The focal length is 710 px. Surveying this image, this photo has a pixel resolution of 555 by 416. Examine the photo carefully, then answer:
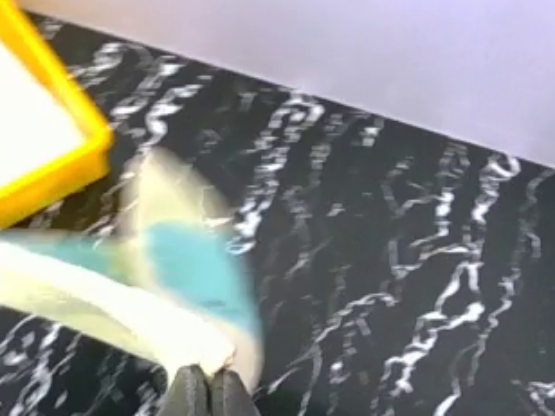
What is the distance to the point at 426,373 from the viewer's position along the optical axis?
592mm

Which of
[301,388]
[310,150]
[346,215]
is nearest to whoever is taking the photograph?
[301,388]

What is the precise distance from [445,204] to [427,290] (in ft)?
0.324

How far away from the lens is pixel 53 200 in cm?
69.7

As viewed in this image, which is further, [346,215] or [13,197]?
[346,215]

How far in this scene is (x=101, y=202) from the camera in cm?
70.5

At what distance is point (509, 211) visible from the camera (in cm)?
68.9

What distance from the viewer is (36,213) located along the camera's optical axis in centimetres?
69.7

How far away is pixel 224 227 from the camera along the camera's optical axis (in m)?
0.683

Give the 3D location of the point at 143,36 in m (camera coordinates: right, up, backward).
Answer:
(-0.157, 0.197, -0.839)

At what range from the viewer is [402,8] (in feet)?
2.162

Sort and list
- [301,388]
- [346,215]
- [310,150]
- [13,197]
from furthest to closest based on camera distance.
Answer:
[310,150] → [346,215] → [13,197] → [301,388]

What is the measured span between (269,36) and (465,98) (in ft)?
0.679

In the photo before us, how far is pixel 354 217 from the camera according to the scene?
2.258ft

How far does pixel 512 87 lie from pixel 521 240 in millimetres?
139

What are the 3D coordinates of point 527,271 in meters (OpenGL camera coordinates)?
(0.223, -0.058, -0.649)

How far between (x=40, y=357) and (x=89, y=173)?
19.2 cm

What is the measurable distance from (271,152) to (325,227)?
0.108 meters

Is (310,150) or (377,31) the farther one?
(310,150)

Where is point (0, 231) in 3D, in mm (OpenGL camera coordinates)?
(-274, -23, -681)

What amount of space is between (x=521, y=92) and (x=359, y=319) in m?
0.254

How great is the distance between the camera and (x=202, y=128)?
760 mm

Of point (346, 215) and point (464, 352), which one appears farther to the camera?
point (346, 215)
